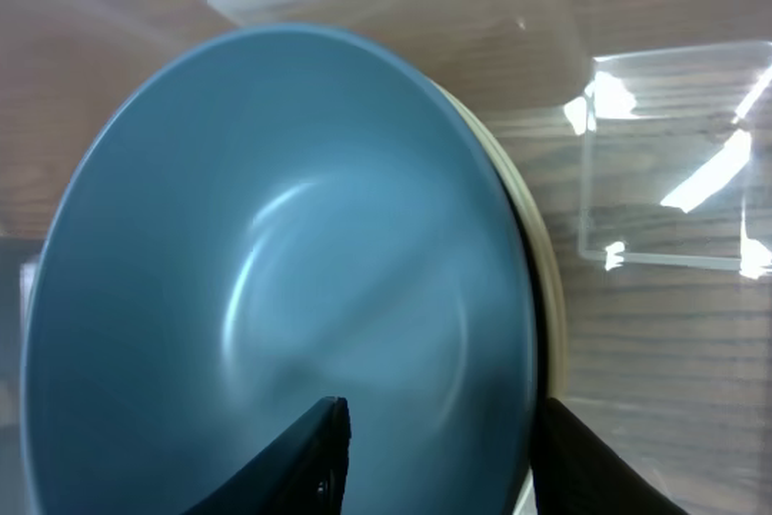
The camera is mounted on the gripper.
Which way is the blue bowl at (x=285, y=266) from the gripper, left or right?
Left
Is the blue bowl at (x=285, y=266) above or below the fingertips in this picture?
Above
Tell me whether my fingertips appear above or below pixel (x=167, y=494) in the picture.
Above
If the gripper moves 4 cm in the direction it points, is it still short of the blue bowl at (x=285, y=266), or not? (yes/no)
Yes
